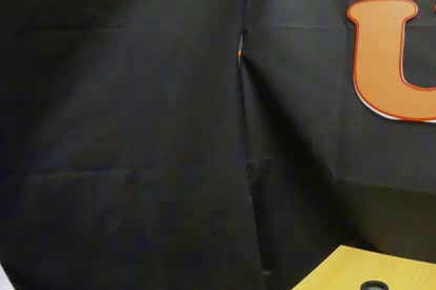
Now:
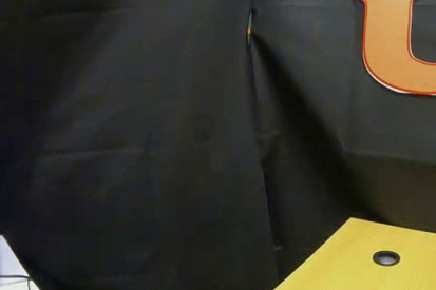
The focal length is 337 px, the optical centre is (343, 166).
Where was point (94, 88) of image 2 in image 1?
[82, 108]
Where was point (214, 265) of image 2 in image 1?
[202, 288]
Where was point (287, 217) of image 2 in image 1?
[276, 244]
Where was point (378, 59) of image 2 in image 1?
[369, 84]
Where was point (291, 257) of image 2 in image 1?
[281, 282]
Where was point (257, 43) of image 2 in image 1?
[247, 66]
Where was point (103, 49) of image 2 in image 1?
[92, 68]
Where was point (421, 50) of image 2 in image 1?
[414, 74]
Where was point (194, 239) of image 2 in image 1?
[182, 263]
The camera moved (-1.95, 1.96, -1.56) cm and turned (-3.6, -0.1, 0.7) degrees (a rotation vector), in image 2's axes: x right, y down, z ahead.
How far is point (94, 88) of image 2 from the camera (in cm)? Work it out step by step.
Same point in image 1: (82, 108)
Lens distortion: too large to triangulate
Estimated depth ≈ 48.8 cm
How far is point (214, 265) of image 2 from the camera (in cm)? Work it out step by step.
Same point in image 1: (202, 288)
Lens distortion: too large to triangulate
Estimated depth ≈ 74.7 cm
